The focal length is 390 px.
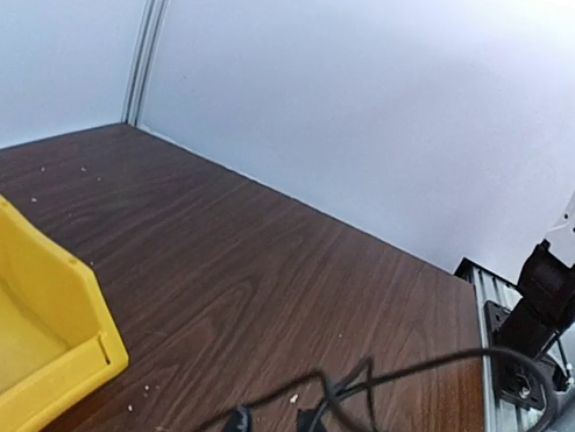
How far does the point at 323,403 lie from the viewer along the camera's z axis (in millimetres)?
286

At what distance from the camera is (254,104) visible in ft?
2.217

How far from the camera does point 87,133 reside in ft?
2.007

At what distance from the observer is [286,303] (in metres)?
0.391

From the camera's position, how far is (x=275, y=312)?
1.221 feet

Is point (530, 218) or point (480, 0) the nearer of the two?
point (480, 0)

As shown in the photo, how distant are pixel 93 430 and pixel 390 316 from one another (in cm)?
33.0

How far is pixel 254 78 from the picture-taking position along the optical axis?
66.1 centimetres

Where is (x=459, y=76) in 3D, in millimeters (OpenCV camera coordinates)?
(267, -216, 543)

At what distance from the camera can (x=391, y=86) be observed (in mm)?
586

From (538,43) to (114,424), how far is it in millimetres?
692

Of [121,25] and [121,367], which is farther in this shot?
[121,25]

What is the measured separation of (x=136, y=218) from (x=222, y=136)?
32.4 cm

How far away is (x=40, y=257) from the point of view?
23.0 cm

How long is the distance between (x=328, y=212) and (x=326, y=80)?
22.6 centimetres

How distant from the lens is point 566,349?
1.525 feet

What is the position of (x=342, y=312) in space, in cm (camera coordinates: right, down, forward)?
(5.9, 10.2, 40.6)

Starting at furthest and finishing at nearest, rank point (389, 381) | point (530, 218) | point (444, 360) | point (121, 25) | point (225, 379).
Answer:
point (121, 25), point (530, 218), point (444, 360), point (389, 381), point (225, 379)

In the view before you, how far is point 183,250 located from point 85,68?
427 millimetres

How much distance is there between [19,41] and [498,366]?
76.8 centimetres

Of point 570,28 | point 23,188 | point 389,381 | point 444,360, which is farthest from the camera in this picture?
point 570,28

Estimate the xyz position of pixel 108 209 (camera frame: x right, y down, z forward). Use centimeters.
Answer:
(-21.2, -0.9, 43.2)

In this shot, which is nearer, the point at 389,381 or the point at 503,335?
the point at 389,381
